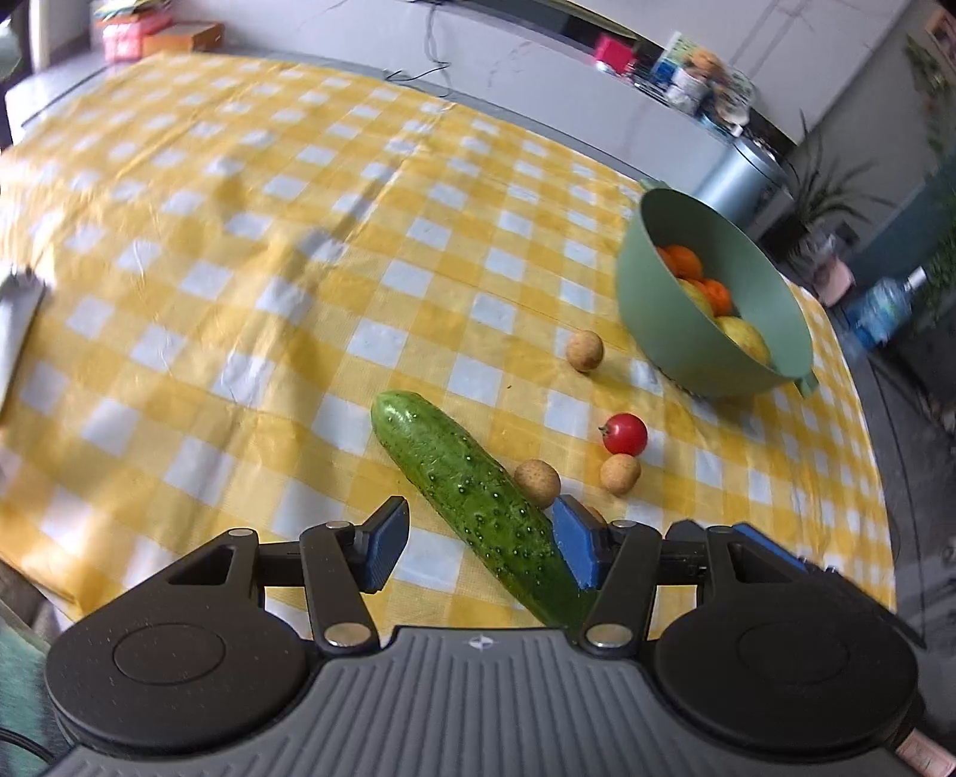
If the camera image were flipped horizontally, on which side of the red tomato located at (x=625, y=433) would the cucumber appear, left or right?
Right.

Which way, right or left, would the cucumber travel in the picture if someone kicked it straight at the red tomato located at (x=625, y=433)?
Right.

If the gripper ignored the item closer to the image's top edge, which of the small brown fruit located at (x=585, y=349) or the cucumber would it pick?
The cucumber.

